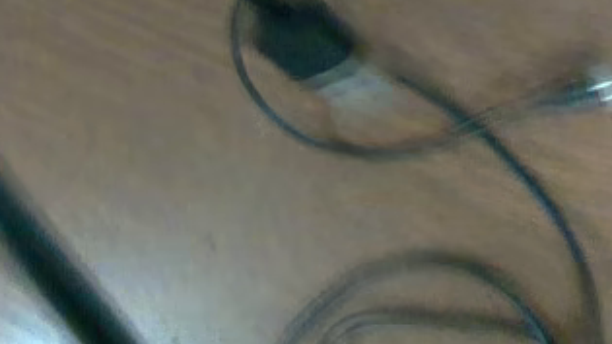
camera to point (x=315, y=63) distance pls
28.6 centimetres
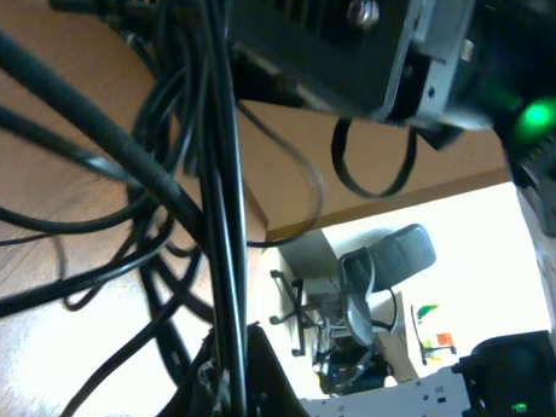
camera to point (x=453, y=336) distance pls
276.0 centimetres
